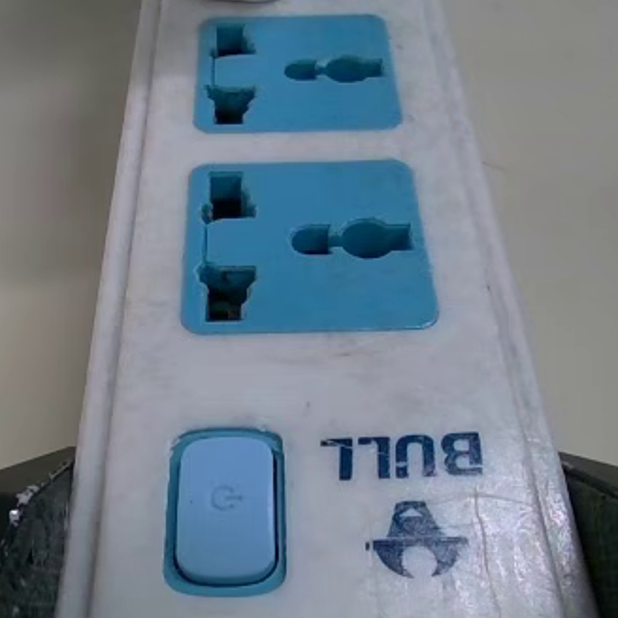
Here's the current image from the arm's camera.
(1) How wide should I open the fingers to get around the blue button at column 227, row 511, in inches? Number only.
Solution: 0.4
